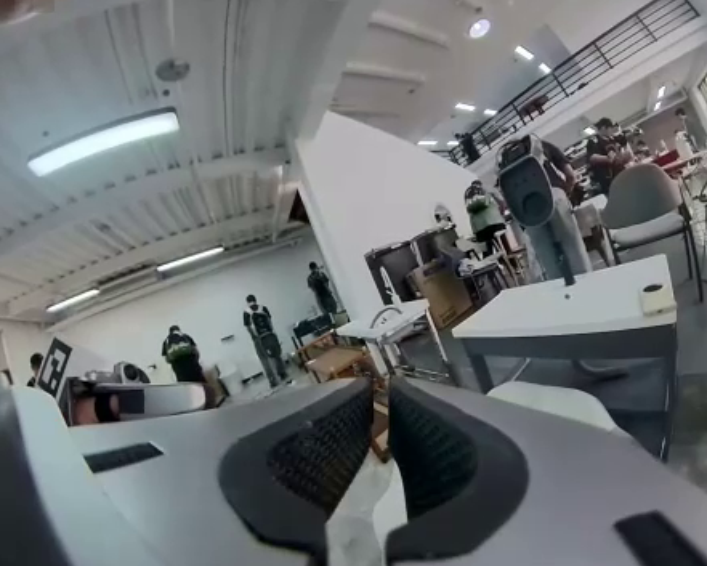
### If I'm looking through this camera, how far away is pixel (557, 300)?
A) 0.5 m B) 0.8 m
B

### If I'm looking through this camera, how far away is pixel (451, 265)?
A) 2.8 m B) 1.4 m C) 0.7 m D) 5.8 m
A

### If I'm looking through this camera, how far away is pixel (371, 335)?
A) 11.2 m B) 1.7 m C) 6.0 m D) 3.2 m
B

